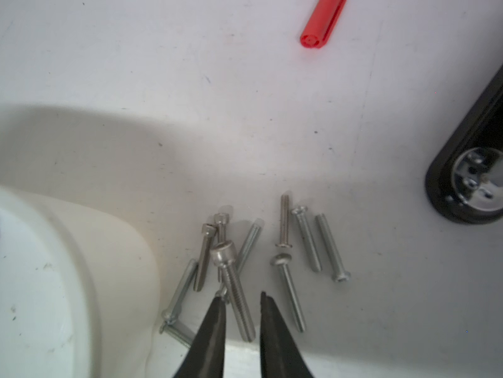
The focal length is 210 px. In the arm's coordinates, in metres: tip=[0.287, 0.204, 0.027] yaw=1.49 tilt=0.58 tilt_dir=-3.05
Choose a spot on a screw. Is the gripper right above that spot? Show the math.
Screw: at (225, 251)
Spot straight below the gripper: (242, 294)
Gap right in the image ~ -0.009 m
Gap up in the image ~ 0.021 m
Image right, in the arm's axes = (cos(yaw), sin(yaw)) = (cos(1.49), sin(1.49)) = (0.081, 0.997)
Image up, in the arm's axes = (-sin(yaw), cos(yaw)) = (-0.997, 0.081)
Move = gap right * image right + gap up * image up = -0.009 * (0.081, 0.997) + 0.021 * (-0.997, 0.081) = (-0.022, -0.007) m
Goal = tip + move = (0.287, 0.204) + (-0.022, -0.007) = (0.265, 0.197) m
Length of the move = sqrt((-0.022)**2 + (-0.007)**2) = 0.023 m
Lined up (within 0.02 m)? 0.023 >= 0.02, so no
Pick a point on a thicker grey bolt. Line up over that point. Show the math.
Thicker grey bolt: at (298, 211)
Spot straight below the gripper: (242, 294)
Gap right in the image ~ 0.031 m
Gap up in the image ~ 0.041 m
Image right, in the arm's axes = (cos(yaw), sin(yaw)) = (cos(1.49), sin(1.49)) = (0.081, 0.997)
Image up, in the arm's axes = (-sin(yaw), cos(yaw)) = (-0.997, 0.081)
Move = gap right * image right + gap up * image up = 0.031 * (0.081, 0.997) + 0.041 * (-0.997, 0.081) = (-0.038, 0.034) m
Goal = tip + move = (0.287, 0.204) + (-0.038, 0.034) = (0.249, 0.238) m
Length of the move = sqrt((-0.038)**2 + 0.034**2) = 0.051 m
Lined up to begin with (within 0.02 m)? 0.051 >= 0.02, so no
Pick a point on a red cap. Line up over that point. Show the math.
Red cap: at (325, 14)
Spot straight below the gripper: (242, 294)
Gap right in the image ~ 0.048 m
Gap up in the image ~ 0.142 m
Image right, in the arm's axes = (cos(yaw), sin(yaw)) = (cos(1.49), sin(1.49)) = (0.081, 0.997)
Image up, in the arm's axes = (-sin(yaw), cos(yaw)) = (-0.997, 0.081)
Move = gap right * image right + gap up * image up = 0.048 * (0.081, 0.997) + 0.142 * (-0.997, 0.081) = (-0.138, 0.059) m
Goal = tip + move = (0.287, 0.204) + (-0.138, 0.059) = (0.149, 0.263) m
Length of the move = sqrt((-0.138)**2 + 0.059**2) = 0.150 m
Lined up to begin with (within 0.02 m)? 0.150 >= 0.02, so no
